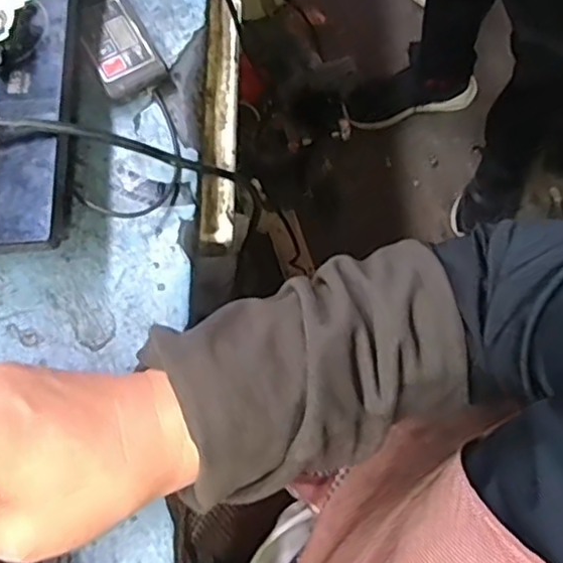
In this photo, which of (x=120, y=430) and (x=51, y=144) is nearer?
(x=120, y=430)

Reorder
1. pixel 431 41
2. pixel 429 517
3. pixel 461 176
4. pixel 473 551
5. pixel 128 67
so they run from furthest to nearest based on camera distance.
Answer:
pixel 461 176, pixel 431 41, pixel 128 67, pixel 429 517, pixel 473 551

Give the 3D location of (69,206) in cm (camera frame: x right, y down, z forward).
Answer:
(-14.3, -5.2, 44.3)

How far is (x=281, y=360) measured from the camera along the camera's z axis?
13.13 inches

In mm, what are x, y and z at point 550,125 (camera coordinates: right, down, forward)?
(474, -276, 1099)

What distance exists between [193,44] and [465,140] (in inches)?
37.84

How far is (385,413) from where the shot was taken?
13.83 inches

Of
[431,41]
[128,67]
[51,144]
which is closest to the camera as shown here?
[51,144]

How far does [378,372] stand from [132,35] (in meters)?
0.293

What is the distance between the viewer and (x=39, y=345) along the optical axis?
1.375ft

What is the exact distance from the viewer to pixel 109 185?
1.455ft

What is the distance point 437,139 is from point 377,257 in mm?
1007

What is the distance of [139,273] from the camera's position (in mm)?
429

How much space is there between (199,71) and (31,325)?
212 millimetres

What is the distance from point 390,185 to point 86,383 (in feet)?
3.485

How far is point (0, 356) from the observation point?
1.380 feet

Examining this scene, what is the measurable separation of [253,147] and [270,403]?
1032mm

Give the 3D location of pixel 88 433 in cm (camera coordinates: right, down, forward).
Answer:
(-8.3, 6.4, 29.7)

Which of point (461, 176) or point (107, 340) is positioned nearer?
point (107, 340)

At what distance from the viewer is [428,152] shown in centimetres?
131.5

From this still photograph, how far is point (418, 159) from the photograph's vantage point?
4.307 feet

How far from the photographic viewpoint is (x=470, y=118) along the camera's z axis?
4.320 feet

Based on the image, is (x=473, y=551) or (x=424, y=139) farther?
(x=424, y=139)
